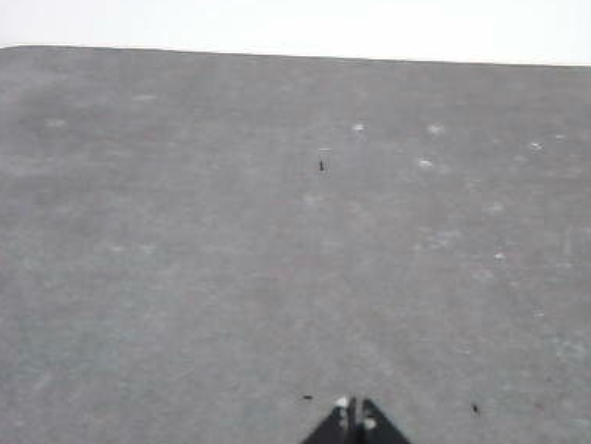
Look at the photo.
In terms of depth, which comes first from the camera: the point at column 124, row 275 or the point at column 347, row 216? Tell me briefly.
That's the point at column 124, row 275.
What distance is the point at column 130, row 219 from the camera at? No need to be exact. Tell me briefly.
That's 18 inches.
What's the range from the camera to the point at column 341, row 89? No need to be exact. Tell me briefly.
I'd estimate 27 inches.
Any idea how far the point at column 105, row 313 is from the point at column 341, row 89? No need to be exact. Tell me briefly.
Best guess: 15 inches.
How far does the point at column 130, row 219 sit from the point at column 347, row 216? No need to be exact. Tell me briefly.
5 inches or so.
Tell me the distance between the point at column 124, row 275 and the point at column 30, row 318. No need to be exact. Tell me briefly.
Approximately 2 inches.
Guess how far the point at column 105, row 313 is from the lens. No need to be exact. Tell me briefly.
Roughly 14 inches.
Tell me the distance from the camera to the point at column 30, row 318. No need to be exact. Tell me briefly.
It's roughly 14 inches from the lens.
